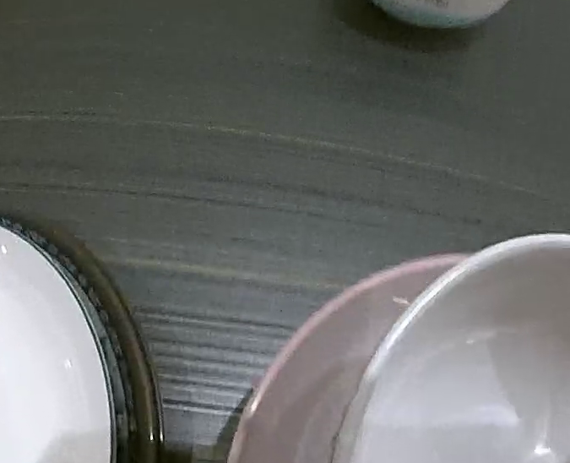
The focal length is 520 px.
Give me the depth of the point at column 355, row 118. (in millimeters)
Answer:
270 millimeters
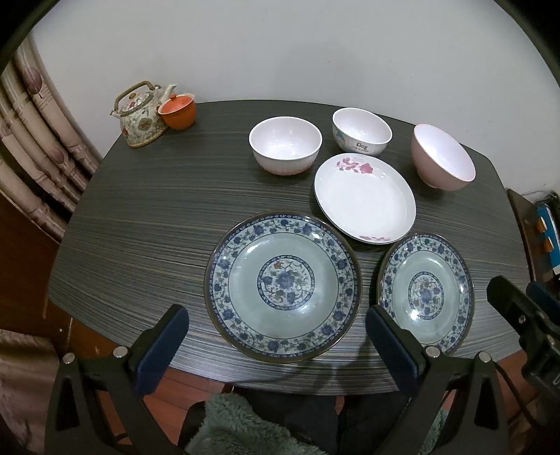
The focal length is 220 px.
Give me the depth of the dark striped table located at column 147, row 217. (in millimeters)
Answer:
326 millimeters
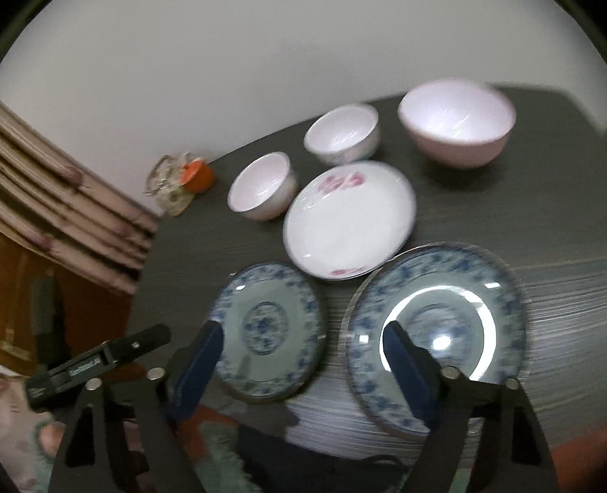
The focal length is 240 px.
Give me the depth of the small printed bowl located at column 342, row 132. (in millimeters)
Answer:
362 millimeters
